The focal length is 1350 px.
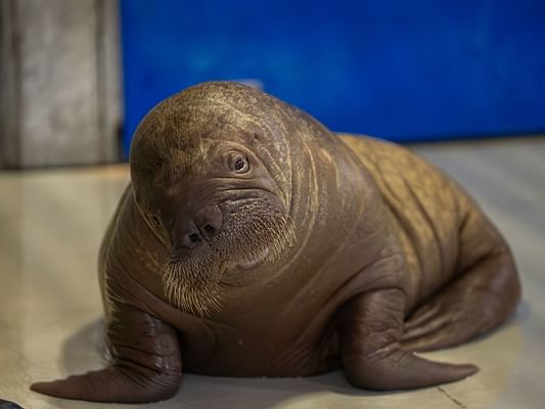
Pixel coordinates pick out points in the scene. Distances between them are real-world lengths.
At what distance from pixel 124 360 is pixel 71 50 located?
4.17 m

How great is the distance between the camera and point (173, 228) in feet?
11.2

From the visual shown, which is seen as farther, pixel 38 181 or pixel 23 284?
pixel 38 181

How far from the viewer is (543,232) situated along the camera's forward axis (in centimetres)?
629

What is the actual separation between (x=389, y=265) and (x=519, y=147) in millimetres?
4555

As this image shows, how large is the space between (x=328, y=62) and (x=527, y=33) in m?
1.43

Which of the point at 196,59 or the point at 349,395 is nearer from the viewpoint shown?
the point at 349,395

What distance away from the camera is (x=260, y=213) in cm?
350

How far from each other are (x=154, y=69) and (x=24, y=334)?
3588 millimetres

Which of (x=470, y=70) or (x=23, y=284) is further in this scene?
(x=470, y=70)

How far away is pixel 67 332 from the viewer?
476 cm

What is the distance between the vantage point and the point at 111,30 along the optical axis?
7.89 m

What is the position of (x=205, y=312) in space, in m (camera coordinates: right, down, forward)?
(-0.19, 0.31, 3.88)

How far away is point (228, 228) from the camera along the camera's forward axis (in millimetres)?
3422

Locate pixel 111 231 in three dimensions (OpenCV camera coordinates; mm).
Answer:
(-506, 85, 4249)

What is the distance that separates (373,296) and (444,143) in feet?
15.6

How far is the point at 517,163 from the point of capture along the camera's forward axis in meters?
7.99

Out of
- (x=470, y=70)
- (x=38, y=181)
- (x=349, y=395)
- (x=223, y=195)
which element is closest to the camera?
(x=223, y=195)

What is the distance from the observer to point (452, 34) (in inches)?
343

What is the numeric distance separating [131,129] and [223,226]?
4759 mm

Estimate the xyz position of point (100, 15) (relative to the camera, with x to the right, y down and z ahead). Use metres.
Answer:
(-1.00, -1.10, 7.85)

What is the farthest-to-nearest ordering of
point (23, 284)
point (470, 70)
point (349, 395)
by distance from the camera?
point (470, 70), point (23, 284), point (349, 395)

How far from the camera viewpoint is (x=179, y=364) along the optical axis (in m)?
3.98
